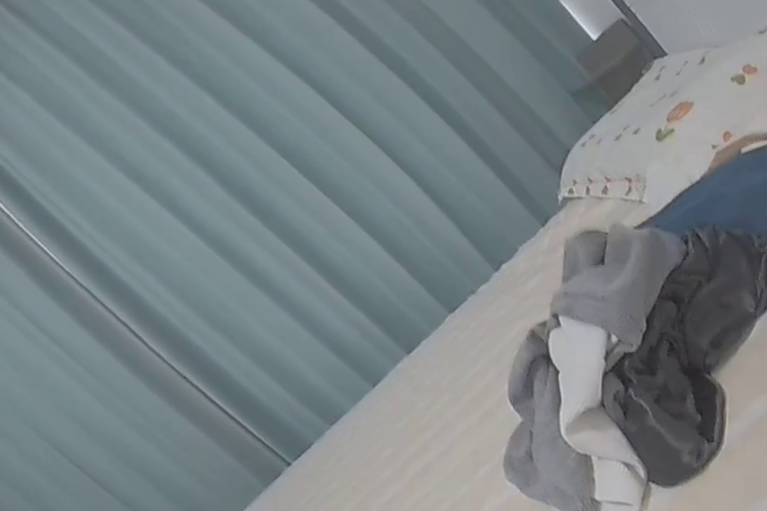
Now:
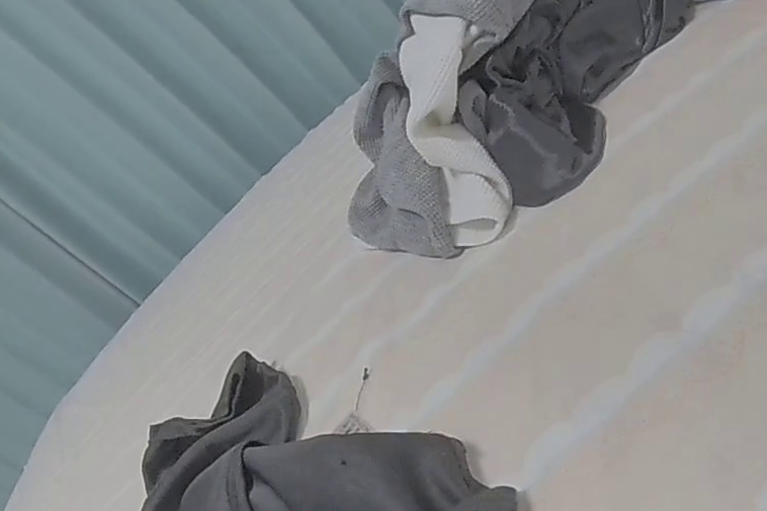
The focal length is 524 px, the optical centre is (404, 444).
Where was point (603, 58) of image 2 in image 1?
[722, 329]
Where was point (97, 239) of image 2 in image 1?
[250, 399]
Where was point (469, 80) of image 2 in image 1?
[610, 376]
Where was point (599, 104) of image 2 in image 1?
[719, 376]
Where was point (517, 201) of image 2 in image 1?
[651, 480]
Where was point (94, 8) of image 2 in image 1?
[249, 195]
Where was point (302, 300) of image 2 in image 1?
out of view
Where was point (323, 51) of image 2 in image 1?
[453, 233]
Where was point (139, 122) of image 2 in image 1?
[290, 298]
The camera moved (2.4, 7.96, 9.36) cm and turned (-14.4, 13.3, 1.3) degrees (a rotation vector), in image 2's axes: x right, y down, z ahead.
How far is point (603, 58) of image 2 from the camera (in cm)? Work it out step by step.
In image 1: (722, 329)
Lens distortion: too large to triangulate
Depth by eye ≈ 32.0 cm
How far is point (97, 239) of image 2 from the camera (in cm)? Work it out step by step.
In image 1: (250, 399)
Lens distortion: too large to triangulate
Depth by eye ≈ 145.7 cm
